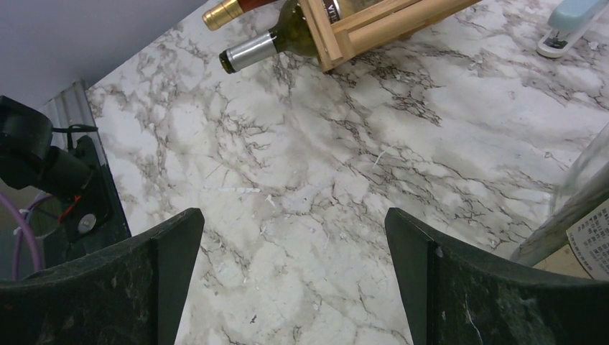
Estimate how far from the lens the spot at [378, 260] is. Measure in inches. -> Depth: 11.8 inches.
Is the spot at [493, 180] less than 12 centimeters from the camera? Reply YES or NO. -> NO.
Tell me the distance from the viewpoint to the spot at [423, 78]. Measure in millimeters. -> 382 millimeters, roughly.
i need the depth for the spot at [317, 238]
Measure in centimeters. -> Around 32.7 centimeters.
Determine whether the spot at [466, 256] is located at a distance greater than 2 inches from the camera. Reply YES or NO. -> YES.
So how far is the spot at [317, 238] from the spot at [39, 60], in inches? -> Around 25.4 inches, point to point.
